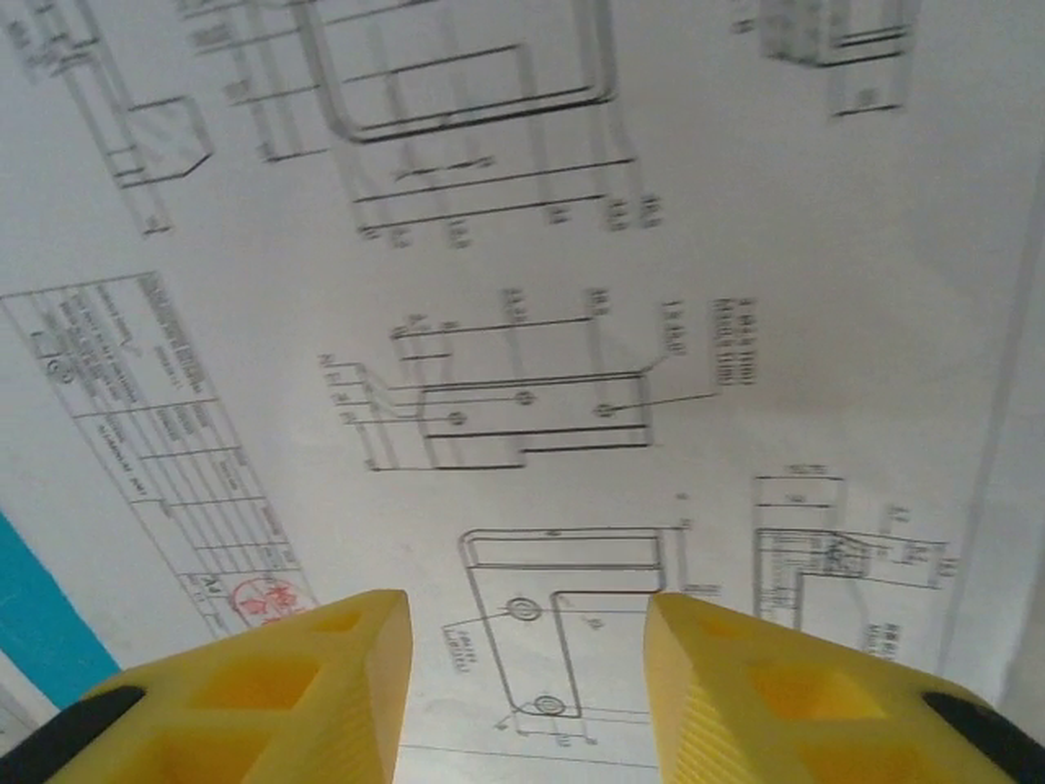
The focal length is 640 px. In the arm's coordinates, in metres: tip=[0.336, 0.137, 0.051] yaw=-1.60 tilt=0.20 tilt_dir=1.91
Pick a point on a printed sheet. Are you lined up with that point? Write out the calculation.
Printed sheet: pixel (523, 245)
Spot straight below the gripper: (561, 476)
Gap right in the image ≈ -0.008 m
Gap up in the image ≈ 0.046 m
Image right, in the arm's axes = (cos(yaw), sin(yaw)) = (cos(-1.60), sin(-1.60)) = (-0.029, -1.000)
Image up, in the arm's axes = (-sin(yaw), cos(yaw)) = (1.000, -0.029)
Move = gap right × image right + gap up × image up = -0.008 × (-0.029, -1.000) + 0.046 × (1.000, -0.029) = (0.046, 0.007) m
Goal = tip + move = (0.336, 0.137) + (0.046, 0.007) = (0.382, 0.144) m
Length of the move = √(0.046² + 0.007²) = 0.047 m
Lined up (within 0.02 m)? 0.047 ≥ 0.02, so no
